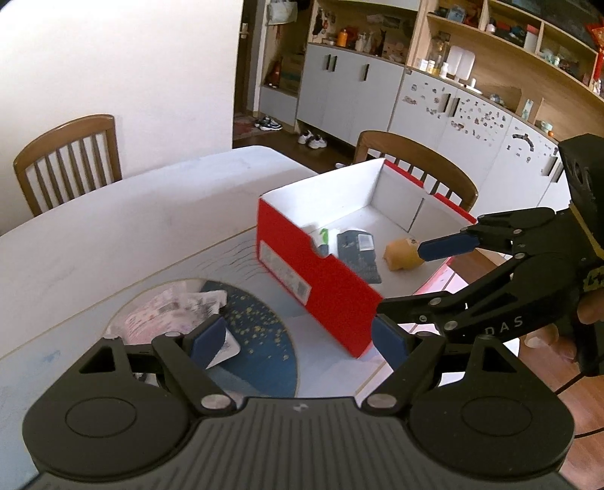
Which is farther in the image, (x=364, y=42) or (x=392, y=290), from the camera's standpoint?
(x=364, y=42)

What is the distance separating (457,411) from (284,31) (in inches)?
129.93

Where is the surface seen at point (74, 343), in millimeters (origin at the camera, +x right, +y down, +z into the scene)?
(-287, 118, 261)

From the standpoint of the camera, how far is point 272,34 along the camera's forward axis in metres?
2.350

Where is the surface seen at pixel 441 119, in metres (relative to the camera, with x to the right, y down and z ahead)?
(0.975, -0.902, 1.609)

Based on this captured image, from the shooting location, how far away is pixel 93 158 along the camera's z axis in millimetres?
891

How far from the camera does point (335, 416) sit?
0.054 metres

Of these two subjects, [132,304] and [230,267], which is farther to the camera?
[230,267]

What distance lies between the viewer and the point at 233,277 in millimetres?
386

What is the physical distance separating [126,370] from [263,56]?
10.713ft

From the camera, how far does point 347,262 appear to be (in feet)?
1.235

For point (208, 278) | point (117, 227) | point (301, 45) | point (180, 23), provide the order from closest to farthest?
point (208, 278) → point (117, 227) → point (180, 23) → point (301, 45)

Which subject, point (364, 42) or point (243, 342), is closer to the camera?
point (243, 342)

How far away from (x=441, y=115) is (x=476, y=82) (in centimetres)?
47.2

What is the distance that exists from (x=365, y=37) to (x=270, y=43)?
108.0 centimetres

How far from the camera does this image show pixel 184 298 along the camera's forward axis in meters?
0.312

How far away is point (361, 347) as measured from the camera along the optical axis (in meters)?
0.304

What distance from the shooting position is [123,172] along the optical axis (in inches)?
41.47

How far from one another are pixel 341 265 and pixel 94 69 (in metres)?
1.142

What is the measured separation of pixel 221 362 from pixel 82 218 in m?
0.397

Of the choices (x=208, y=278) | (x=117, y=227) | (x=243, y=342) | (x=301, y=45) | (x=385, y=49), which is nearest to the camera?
(x=243, y=342)

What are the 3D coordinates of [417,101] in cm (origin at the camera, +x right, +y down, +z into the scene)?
(83.9, -105.8, 166.8)

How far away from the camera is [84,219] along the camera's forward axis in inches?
16.45
